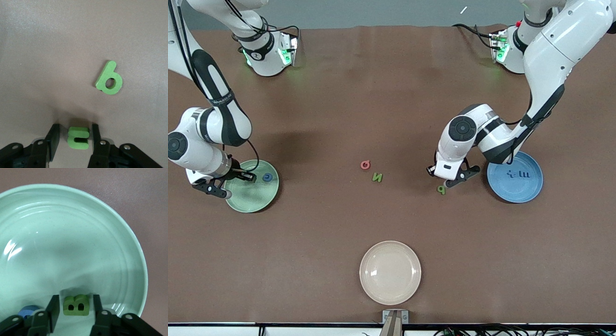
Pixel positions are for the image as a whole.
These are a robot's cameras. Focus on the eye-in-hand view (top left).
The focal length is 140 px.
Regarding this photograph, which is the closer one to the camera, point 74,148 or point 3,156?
point 3,156

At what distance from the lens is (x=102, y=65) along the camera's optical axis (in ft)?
0.467

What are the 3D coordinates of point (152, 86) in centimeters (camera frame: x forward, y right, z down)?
(14.6, 7.4, 0.2)

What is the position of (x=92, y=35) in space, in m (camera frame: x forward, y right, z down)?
(0.137, 0.008, -0.048)

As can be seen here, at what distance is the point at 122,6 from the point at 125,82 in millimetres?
76

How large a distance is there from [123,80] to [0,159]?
0.126 meters

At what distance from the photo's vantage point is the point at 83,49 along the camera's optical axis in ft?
0.457

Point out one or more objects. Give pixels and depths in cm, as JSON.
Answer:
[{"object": "small green hooked letter", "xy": [77, 138], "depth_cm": 15.7}]

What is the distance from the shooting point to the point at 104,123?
154 mm

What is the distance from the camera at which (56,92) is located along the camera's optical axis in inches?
5.80

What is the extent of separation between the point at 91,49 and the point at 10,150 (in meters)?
0.114

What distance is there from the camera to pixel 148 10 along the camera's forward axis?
0.132m

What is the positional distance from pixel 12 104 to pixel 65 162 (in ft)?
0.305

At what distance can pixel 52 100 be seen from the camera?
149 mm

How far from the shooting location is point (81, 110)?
0.496ft

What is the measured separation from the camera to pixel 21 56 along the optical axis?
0.461 feet

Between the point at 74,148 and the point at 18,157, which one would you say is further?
the point at 74,148
